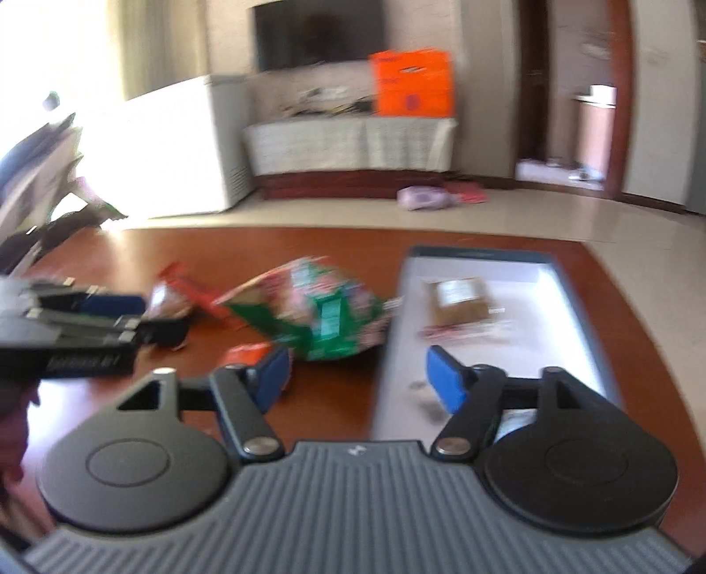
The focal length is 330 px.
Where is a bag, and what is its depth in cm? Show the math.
Position in the image: (326, 309)
Edges: (259, 275), (372, 347)
Span in the image = √((372 − 259)² + (347 − 275)²) = 134 px
True span ≈ 10.4 cm
Distance = focal length × true span ÷ span in the image = 330 × 10.4 ÷ 134 = 25.6 cm
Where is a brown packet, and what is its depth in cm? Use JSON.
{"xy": [460, 298], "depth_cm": 28.9}
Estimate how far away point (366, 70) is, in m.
1.88
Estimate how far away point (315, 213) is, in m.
1.79
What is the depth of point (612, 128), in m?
1.81
